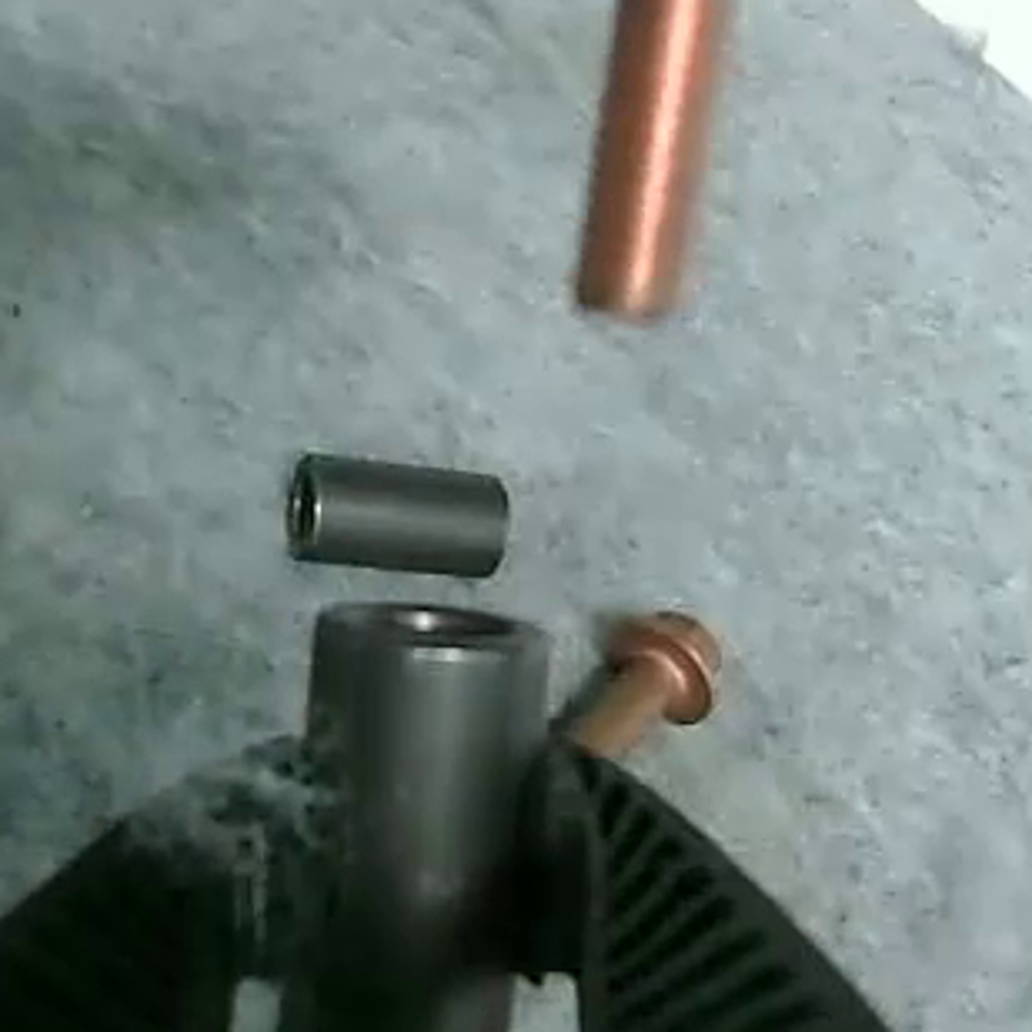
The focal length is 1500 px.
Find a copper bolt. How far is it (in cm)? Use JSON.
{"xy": [666, 656], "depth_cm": 23.8}
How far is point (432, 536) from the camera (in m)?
0.237
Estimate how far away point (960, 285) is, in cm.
36.7
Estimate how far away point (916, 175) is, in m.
0.394
